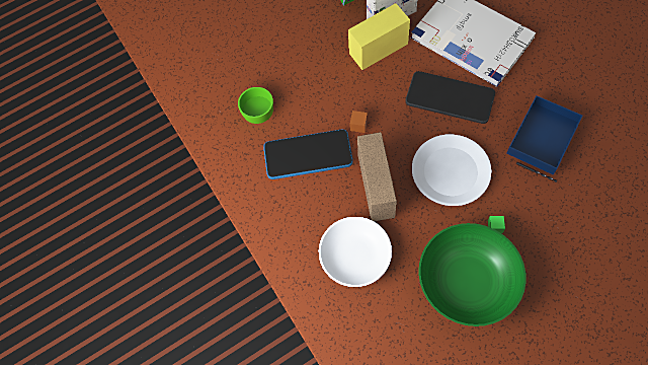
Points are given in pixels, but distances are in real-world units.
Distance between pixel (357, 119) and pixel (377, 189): 163 mm
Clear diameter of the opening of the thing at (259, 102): 57 mm
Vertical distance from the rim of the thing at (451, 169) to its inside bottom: 9 mm
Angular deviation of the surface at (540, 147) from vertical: 90°
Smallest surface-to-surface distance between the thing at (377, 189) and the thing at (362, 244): 6 mm
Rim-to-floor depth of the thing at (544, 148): 22 mm
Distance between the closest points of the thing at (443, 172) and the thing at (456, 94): 39 mm
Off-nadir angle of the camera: 24°
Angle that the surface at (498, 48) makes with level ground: 0°
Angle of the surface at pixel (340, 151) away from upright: 90°
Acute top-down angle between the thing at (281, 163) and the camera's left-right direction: 9°
